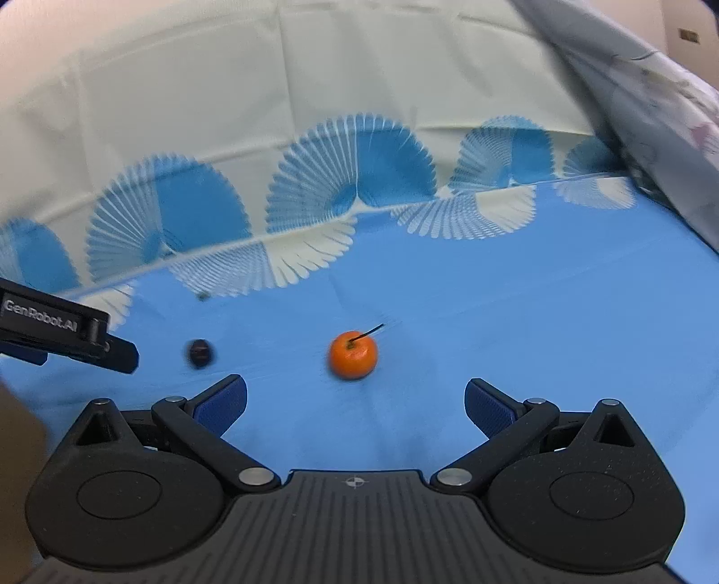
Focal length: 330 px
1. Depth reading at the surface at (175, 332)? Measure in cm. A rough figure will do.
I'd estimate 32 centimeters.
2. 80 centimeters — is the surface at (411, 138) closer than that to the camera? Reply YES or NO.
YES
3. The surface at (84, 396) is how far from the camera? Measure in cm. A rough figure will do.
Approximately 26 centimeters.
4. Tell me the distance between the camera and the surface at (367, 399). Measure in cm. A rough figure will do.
Somewhere near 24 centimeters.
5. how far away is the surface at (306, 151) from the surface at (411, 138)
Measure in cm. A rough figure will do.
approx 16 centimeters
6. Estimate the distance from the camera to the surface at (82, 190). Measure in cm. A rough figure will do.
Somewhere near 35 centimeters.
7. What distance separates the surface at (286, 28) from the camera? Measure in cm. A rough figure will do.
Estimated at 35 centimeters.
